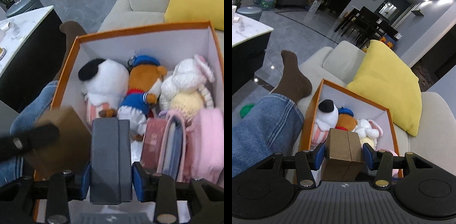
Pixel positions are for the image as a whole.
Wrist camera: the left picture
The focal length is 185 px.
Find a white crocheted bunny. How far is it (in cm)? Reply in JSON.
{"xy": [187, 83], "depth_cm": 21.9}
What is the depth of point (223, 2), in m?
0.28
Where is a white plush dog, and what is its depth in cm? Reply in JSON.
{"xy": [106, 78], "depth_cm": 26.1}
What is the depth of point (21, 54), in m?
0.59
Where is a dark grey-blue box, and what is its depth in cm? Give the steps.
Location: (110, 153)
Opposite edges: (111, 117), (111, 204)
Span in the image = 204 − 117 = 87 px
Physical span ≈ 6.2 cm
Depth = focal length × physical span / span in the image = 185 × 6.2 / 87 = 13.2 cm
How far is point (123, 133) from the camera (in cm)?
13.2
